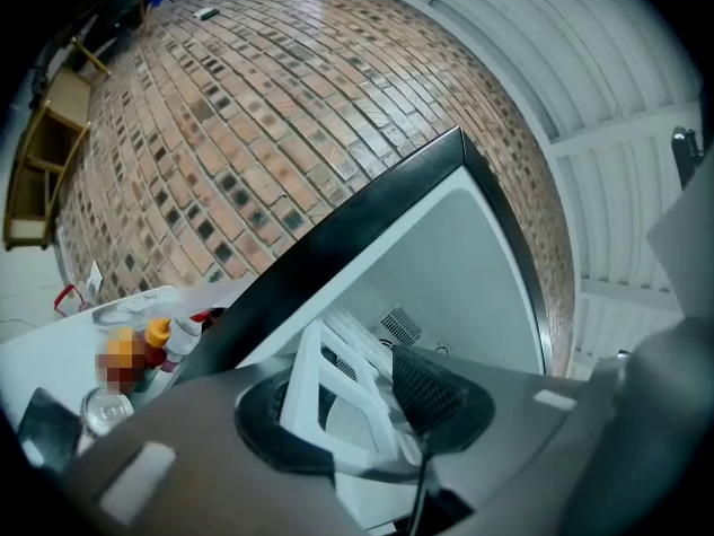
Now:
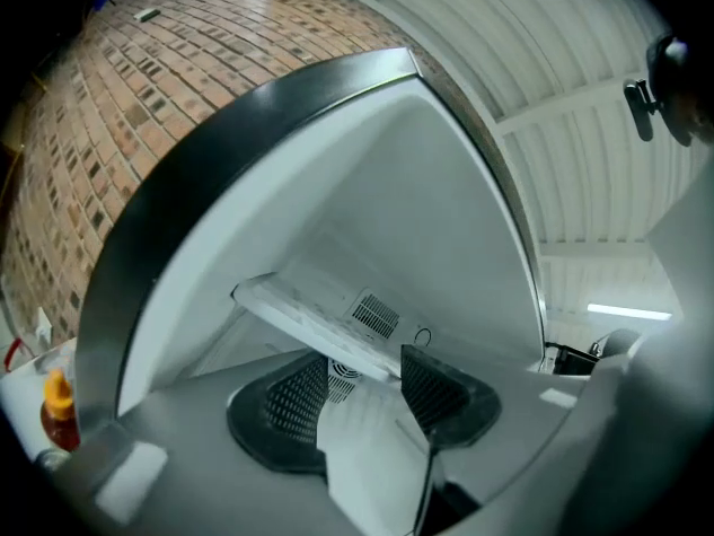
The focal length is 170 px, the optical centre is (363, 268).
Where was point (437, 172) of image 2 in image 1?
[467, 238]
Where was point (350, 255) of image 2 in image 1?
[388, 271]
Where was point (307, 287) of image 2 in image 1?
[348, 292]
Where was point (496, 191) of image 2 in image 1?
[512, 260]
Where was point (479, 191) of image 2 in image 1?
[498, 259]
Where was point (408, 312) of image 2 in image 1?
[431, 329]
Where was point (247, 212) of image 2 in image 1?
[345, 285]
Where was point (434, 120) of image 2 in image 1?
[471, 204]
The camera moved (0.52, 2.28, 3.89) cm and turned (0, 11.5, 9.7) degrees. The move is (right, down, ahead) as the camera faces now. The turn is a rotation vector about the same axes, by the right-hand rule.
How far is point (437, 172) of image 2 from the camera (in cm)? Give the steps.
Same point in image 1: (467, 238)
Lens distortion: too large to triangulate
Depth ≈ 8.5 cm
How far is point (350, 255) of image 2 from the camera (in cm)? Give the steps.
Same point in image 1: (388, 271)
Lens distortion: small
Corrected for the turn = (388, 271) rotated by (0, -11.5, -9.7) degrees = (354, 270)
Shift in y = 270 - 255 = 15 px
Pixels from centre = 270 - 268 = 2 px
Depth = (focal length * move down - pixels from centre * move ahead) / shift = (170 * 2.28 - 2 * 3.89) / 15 = (387.6 - 7.78) / 15 = 379.82 / 15 = 25.3 cm
